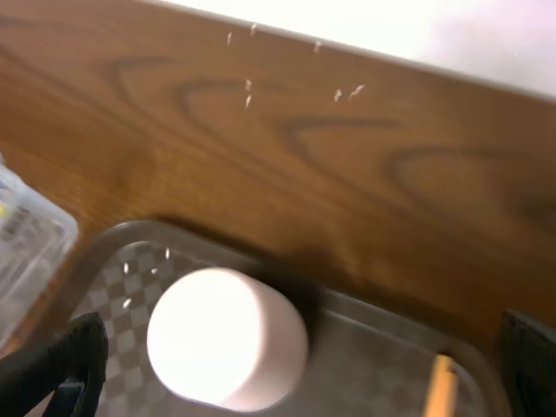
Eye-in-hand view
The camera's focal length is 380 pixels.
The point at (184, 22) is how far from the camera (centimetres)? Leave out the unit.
39.3
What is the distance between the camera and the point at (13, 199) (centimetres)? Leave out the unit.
23.6
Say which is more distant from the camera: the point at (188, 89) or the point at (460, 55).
point at (188, 89)
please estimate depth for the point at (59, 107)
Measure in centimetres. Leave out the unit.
37.1
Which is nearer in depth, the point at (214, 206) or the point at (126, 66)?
point at (214, 206)
